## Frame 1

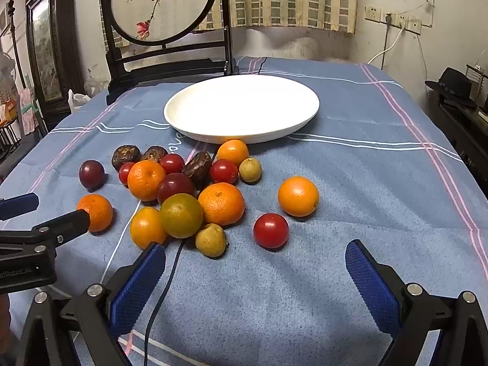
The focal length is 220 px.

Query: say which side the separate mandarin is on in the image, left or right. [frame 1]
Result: left
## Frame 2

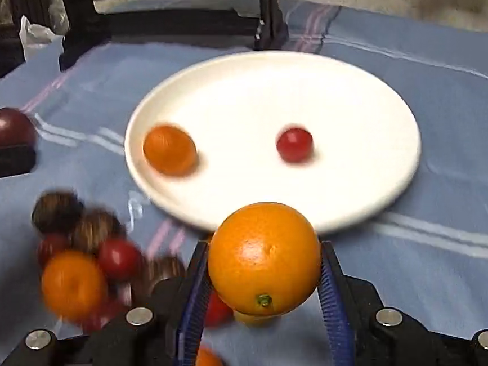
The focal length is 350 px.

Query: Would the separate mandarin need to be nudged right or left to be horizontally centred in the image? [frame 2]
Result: right
